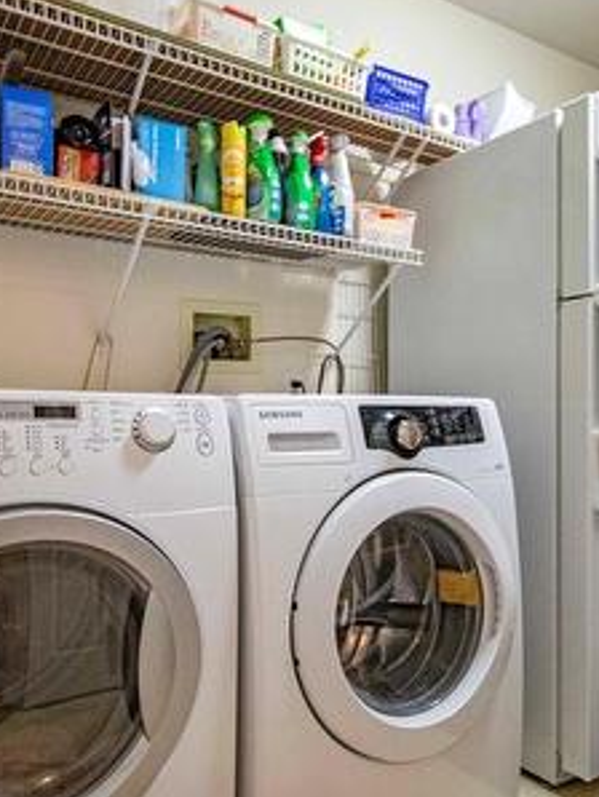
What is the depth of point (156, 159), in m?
1.473
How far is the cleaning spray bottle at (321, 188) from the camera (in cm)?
169.0
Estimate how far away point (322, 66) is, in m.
1.604
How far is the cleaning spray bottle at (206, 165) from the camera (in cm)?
155.6
